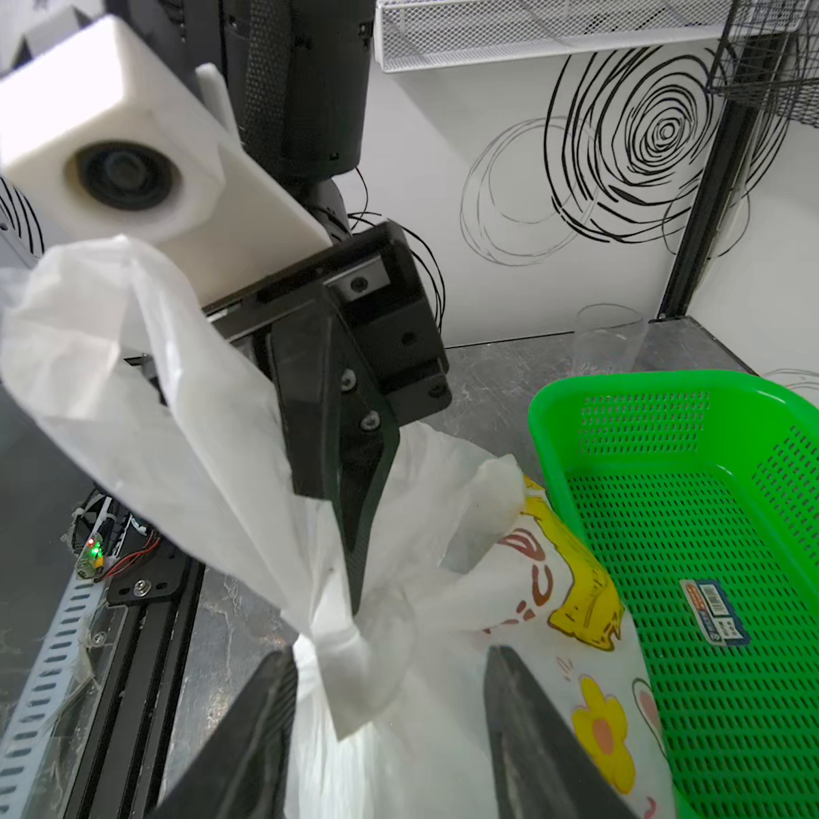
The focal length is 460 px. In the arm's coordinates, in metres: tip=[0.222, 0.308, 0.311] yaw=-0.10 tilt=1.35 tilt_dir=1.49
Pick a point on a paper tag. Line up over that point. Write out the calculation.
Paper tag: at (719, 621)
Where the gripper would land: below the image
Offset right in the image: about 0.258 m
Offset up in the image: about 0.153 m
Image right, in the arm's axes = (cos(yaw), sin(yaw)) = (cos(-0.10), sin(-0.10)) = (0.995, -0.100)
Image up, in the arm's axes = (-sin(yaw), cos(yaw)) = (0.100, 0.995)
Move = offset right * image right + offset up * image up = 0.258 * (0.995, -0.100) + 0.153 * (0.100, 0.995) = (0.272, 0.126) m
Goal = tip + move = (0.222, 0.308) + (0.272, 0.126) = (0.494, 0.434) m
Length of the move = sqrt(0.272^2 + 0.126^2) = 0.300 m
Lined up already (within 0.02 m)? 0.300 >= 0.02, so no
